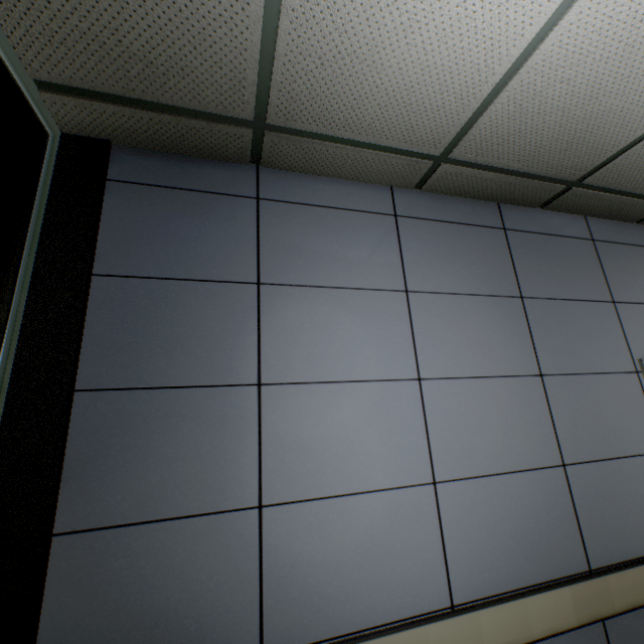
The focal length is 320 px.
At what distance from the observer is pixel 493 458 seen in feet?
5.41

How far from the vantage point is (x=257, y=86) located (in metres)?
1.36

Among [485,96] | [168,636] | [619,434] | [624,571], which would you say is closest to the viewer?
[168,636]

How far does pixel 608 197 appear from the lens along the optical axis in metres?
2.24

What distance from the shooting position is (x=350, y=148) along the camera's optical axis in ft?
5.53

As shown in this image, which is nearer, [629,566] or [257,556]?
[257,556]

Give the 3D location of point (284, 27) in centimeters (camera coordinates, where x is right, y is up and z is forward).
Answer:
(-13, 105, 115)

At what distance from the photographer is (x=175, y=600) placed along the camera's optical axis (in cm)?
115

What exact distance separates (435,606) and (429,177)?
217 cm

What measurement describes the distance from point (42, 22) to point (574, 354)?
294 centimetres

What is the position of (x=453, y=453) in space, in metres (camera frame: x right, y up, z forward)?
(0.65, -0.65, 1.60)

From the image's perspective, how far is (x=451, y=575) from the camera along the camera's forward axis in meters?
1.43

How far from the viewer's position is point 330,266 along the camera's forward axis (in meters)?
1.71

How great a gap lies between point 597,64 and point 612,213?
5.04 ft

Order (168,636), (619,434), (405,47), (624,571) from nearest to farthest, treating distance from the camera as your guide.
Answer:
(168,636)
(405,47)
(624,571)
(619,434)

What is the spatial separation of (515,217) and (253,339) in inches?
78.0

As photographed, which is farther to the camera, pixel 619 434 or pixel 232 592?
pixel 619 434

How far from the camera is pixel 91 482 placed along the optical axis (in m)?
1.18

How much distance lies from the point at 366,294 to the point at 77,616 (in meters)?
1.67

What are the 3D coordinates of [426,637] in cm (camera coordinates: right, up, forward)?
(41, -125, 128)

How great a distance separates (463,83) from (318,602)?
7.28ft

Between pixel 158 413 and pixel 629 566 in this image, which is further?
pixel 629 566

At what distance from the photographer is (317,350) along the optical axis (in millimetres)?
1557
